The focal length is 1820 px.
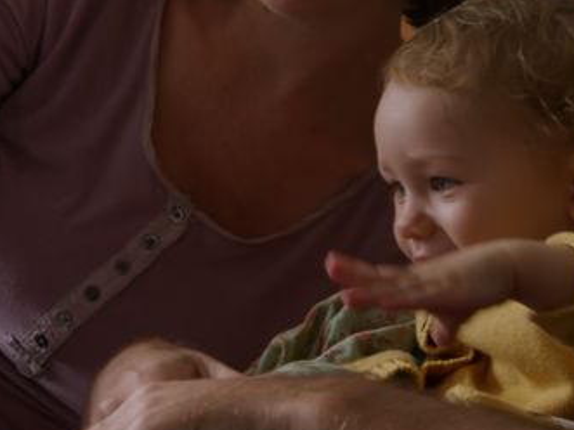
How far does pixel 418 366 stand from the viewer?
136 cm

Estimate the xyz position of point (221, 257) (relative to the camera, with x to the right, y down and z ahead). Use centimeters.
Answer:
(-6, 4, 166)

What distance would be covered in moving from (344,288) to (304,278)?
662mm

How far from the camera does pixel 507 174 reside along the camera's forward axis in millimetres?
1312

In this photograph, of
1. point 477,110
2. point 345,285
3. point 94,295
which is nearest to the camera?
point 345,285

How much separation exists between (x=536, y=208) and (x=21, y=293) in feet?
1.76

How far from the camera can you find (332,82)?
5.69 feet

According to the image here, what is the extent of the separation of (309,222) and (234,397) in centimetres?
56

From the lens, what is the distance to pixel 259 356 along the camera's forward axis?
165 centimetres

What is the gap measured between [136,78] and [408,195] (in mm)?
419

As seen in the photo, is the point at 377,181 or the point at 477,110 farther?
the point at 377,181

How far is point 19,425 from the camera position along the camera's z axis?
1646mm

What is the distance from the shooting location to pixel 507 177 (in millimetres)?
1311

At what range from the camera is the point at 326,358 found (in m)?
1.44

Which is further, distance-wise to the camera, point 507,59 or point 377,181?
point 377,181

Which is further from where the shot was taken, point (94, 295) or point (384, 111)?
point (94, 295)

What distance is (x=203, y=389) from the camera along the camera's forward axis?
1.17m

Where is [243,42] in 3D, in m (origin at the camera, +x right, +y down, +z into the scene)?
(-0.04, -0.16, 1.72)

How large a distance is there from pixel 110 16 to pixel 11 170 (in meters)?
0.17

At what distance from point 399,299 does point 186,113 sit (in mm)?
728

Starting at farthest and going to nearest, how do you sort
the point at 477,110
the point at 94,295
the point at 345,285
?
the point at 94,295 > the point at 477,110 > the point at 345,285

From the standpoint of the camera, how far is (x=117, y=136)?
1.69m

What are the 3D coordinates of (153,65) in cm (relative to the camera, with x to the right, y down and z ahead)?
(-12, -14, 170)
